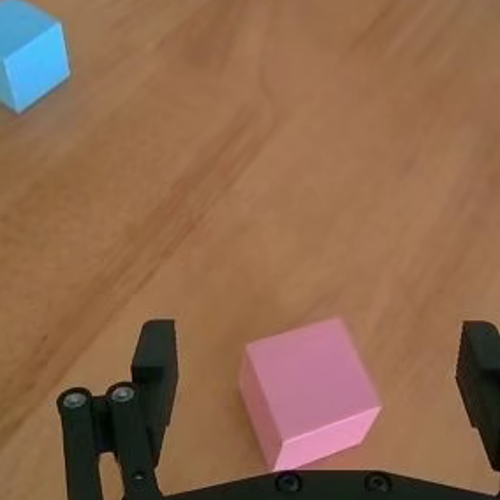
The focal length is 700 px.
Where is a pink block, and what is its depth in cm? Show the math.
Location: (312, 393)
Edges: (287, 331), (331, 454)
Apparent size = sqrt((331 - 287)^2 + (454 - 331)^2) = 131 px
Real size ≈ 3.7 cm
Depth = focal length * real size / apparent size = 700 * 3.7 / 131 = 19.8 cm
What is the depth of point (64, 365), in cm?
22.4
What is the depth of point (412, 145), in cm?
30.2
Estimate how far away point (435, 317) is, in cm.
24.8
